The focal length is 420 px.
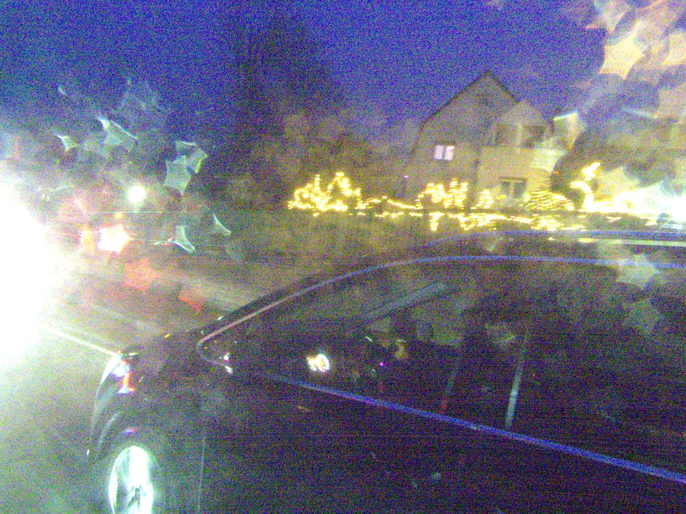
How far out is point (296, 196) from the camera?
63.9 ft

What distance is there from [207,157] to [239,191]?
5.16 metres

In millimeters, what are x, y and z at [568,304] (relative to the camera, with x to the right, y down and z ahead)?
(664, 135, 1247)

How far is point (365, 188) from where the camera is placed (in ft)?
61.3

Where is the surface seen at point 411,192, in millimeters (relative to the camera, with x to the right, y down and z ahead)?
(4070, -3708, 25301)

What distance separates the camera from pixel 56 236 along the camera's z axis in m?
17.4

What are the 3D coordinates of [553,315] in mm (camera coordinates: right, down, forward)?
(635, 172, 1275)

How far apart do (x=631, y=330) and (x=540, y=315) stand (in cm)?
24

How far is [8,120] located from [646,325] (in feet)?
28.1

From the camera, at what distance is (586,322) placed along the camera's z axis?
1.24m

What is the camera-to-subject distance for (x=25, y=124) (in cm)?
687

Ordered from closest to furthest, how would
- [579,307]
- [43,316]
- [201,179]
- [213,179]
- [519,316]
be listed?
1. [579,307]
2. [519,316]
3. [43,316]
4. [213,179]
5. [201,179]

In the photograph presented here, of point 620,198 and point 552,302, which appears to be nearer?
point 552,302

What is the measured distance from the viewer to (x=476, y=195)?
22.0m

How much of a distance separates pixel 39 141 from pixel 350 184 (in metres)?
12.2

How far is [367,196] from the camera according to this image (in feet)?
60.6

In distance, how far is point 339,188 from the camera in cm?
1835

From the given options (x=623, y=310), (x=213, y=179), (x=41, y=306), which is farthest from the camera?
(x=213, y=179)

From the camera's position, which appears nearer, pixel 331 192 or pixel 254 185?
pixel 331 192

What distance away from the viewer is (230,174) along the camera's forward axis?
120 ft

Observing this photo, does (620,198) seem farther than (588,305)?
Yes

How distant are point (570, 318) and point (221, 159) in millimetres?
35577

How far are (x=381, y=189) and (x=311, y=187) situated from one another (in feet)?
10.4
